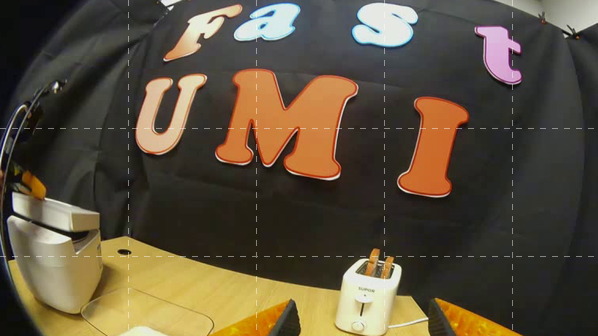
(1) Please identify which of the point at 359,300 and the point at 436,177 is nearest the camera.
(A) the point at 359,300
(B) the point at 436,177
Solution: A
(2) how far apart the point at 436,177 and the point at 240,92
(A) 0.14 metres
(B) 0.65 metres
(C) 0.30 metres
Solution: B
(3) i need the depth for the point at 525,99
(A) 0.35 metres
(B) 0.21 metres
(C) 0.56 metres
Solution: C
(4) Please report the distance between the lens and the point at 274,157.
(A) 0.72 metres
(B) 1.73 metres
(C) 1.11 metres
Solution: A
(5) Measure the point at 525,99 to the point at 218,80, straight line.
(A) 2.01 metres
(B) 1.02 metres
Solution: B
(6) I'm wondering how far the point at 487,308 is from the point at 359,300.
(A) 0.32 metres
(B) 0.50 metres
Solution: B
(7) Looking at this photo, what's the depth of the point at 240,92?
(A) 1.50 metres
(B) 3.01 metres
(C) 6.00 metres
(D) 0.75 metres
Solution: D
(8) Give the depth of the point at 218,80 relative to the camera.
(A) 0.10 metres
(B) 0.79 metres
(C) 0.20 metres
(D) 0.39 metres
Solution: B
